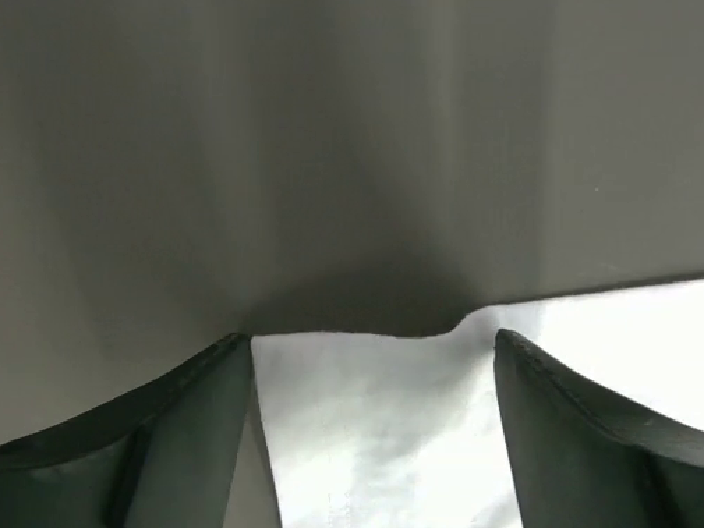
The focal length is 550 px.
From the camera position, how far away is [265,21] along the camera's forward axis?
0.394 ft

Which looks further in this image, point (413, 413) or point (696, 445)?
point (413, 413)

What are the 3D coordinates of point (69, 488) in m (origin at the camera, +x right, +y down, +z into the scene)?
(-0.033, 0.026, 0.062)

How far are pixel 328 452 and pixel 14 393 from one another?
9.2cm

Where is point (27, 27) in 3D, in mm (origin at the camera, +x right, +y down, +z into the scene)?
(-71, -52, 120)

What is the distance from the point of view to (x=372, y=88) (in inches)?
4.94

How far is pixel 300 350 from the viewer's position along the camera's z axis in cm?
15.0

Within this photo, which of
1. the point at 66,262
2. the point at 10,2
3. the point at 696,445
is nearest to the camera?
the point at 696,445

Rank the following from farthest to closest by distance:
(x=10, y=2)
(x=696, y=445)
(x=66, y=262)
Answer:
(x=66, y=262) > (x=10, y=2) > (x=696, y=445)

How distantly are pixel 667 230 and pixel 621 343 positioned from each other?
0.110 ft

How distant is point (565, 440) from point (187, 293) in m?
0.099

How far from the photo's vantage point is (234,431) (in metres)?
0.133

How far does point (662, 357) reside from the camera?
152mm

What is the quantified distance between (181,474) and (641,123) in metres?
0.127

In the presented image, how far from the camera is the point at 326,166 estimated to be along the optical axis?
132 mm

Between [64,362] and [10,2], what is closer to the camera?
[10,2]

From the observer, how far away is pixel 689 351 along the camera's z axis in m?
0.151

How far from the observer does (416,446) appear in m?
0.163

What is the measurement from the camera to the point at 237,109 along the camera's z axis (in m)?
0.127

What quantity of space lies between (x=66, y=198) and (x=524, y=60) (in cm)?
11.4

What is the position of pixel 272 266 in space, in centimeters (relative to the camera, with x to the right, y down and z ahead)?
(-2.0, 0.1, 14.2)

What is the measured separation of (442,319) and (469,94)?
0.059 meters

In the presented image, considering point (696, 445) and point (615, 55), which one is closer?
point (696, 445)
